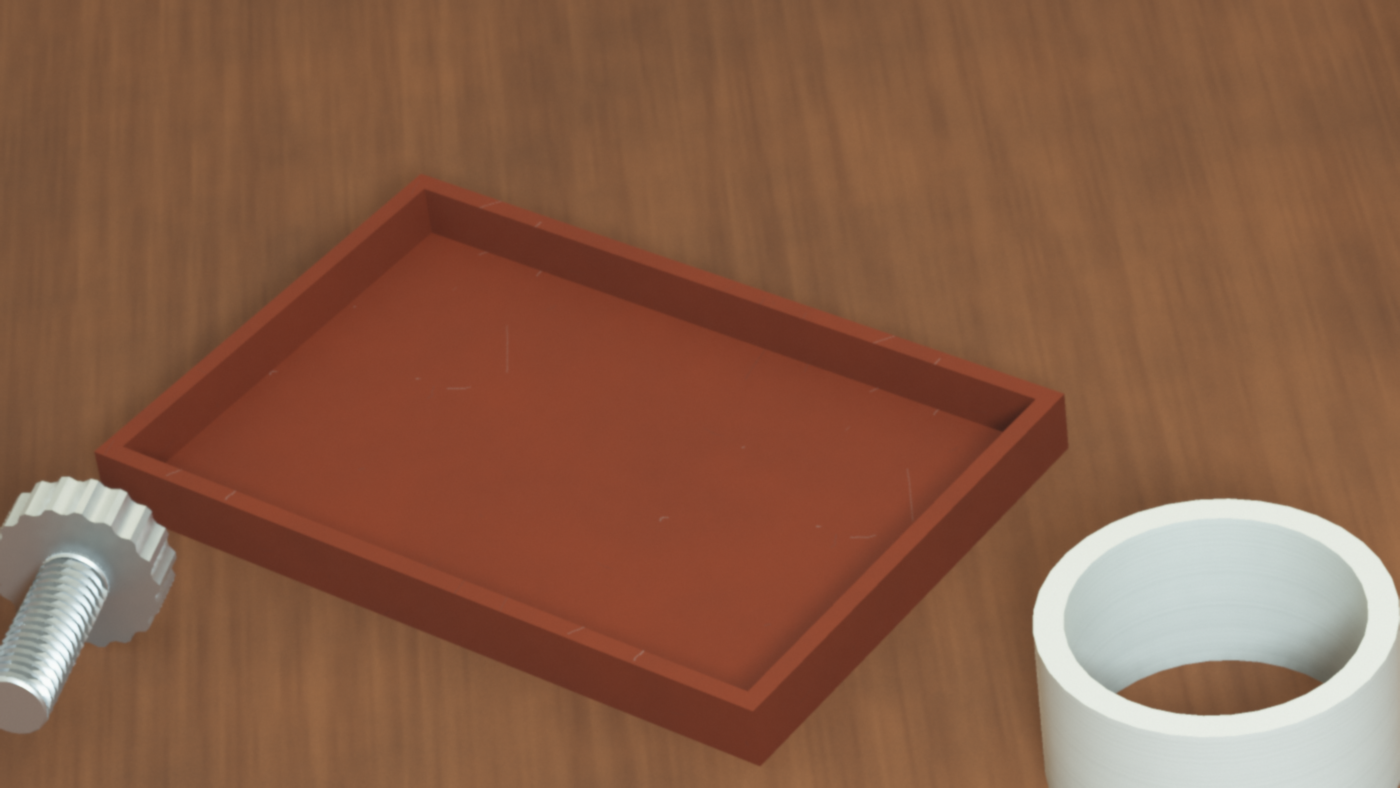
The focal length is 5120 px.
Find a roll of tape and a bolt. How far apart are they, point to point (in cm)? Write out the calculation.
Roll of tape: at (1214, 611), depth ~ 132.7 cm
Bolt: at (73, 587), depth ~ 136.0 cm
Offset in the image plane ~ 30.0 cm
Depth offset = 136.0 - 132.7 = 3.3 cm
Total distance = sqrt(offset in the image plane**2 + depth offset**2) = sqrt(30.0**2 + 3.3**2) = 30.2 cm
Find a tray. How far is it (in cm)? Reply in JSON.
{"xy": [590, 462], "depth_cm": 142.6}
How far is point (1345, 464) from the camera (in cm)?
139.5
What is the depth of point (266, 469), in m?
1.44
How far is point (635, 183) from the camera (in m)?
1.53
